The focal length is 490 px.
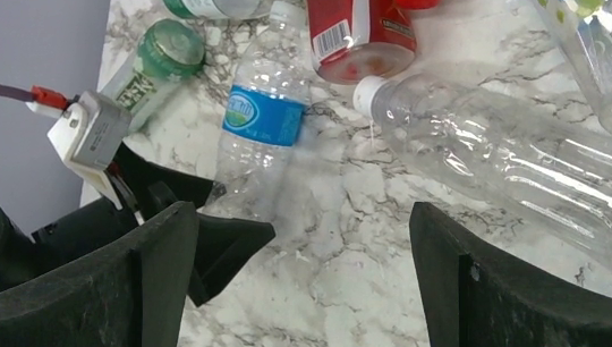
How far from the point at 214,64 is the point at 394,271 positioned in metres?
0.309

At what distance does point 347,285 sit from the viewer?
405 mm

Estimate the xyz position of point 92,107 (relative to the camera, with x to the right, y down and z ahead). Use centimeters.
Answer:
(-13.5, -4.2, 31.2)

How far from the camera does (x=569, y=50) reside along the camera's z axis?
9.51 inches

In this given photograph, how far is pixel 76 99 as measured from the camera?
1.068ft

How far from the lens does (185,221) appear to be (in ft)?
0.460

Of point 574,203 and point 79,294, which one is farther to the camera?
point 574,203

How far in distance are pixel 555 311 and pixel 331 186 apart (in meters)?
0.353

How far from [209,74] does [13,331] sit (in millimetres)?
509

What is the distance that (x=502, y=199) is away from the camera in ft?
1.032

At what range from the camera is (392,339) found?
1.224 feet

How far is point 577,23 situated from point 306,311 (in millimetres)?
312

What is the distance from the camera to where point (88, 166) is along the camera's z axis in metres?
0.320

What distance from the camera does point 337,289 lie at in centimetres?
41.3

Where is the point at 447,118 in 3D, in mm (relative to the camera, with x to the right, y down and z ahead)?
(100, -39, 343)

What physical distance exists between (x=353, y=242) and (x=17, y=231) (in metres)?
0.235

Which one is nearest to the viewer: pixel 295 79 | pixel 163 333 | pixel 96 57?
pixel 163 333

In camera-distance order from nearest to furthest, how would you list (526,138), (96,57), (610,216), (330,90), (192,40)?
(610,216) → (526,138) → (330,90) → (192,40) → (96,57)

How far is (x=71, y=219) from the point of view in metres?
0.352

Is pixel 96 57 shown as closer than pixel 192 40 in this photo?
No

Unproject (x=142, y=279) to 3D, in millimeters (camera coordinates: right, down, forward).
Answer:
(-35, 23, 107)

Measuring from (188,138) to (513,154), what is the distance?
0.378m

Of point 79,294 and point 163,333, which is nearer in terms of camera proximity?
point 79,294
